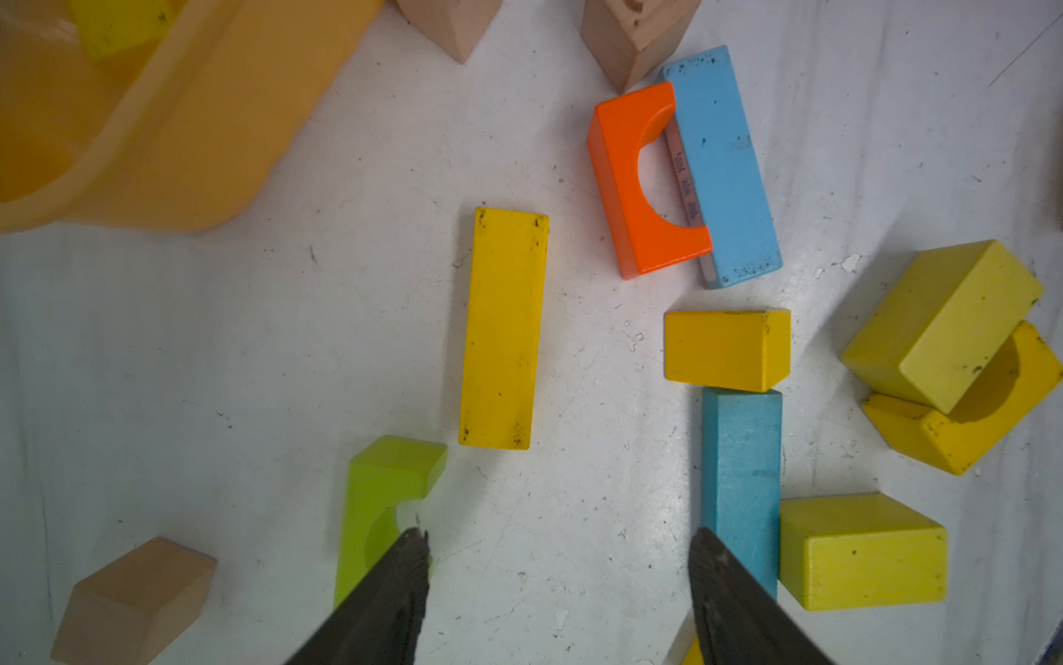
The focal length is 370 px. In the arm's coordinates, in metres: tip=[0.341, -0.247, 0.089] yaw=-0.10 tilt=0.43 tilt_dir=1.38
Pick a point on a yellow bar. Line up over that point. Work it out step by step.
Yellow bar: pixel (511, 234)
Going straight down, the gripper lands at: (541, 446)
Gap right in the picture: about -0.013 m
Gap up in the picture: about 0.085 m
Picture right, in the arm's axes = (cos(yaw), sin(yaw)) = (cos(-0.10), sin(-0.10)) = (0.995, -0.100)
Picture up, in the arm's axes = (-sin(yaw), cos(yaw)) = (0.100, 0.995)
Move = gap right * picture right + gap up * picture up = -0.013 * (0.995, -0.100) + 0.085 * (0.100, 0.995) = (-0.004, 0.086) m
New position = tip + move = (0.341, -0.247) + (-0.004, 0.086) = (0.337, -0.161) m
Distance to move = sqrt((-0.004)^2 + 0.086^2) = 0.086 m
Lined up before moving (within 0.02 m)? 0.086 >= 0.02, so no
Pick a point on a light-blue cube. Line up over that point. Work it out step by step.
Light-blue cube: pixel (710, 144)
Going straight down, the gripper lands at: (541, 446)
Gap right in the picture: about 0.065 m
Gap up in the picture: about 0.119 m
Picture right, in the arm's axes = (cos(yaw), sin(yaw)) = (cos(-0.10), sin(-0.10)) = (0.995, -0.100)
Picture up, in the arm's axes = (-sin(yaw), cos(yaw)) = (0.100, 0.995)
Move = gap right * picture right + gap up * picture up = 0.065 * (0.995, -0.100) + 0.119 * (0.100, 0.995) = (0.077, 0.112) m
New position = tip + move = (0.341, -0.247) + (0.077, 0.112) = (0.418, -0.135) m
Distance to move = sqrt(0.077^2 + 0.112^2) = 0.136 m
Lined up before moving (within 0.02 m)? 0.136 >= 0.02, so no
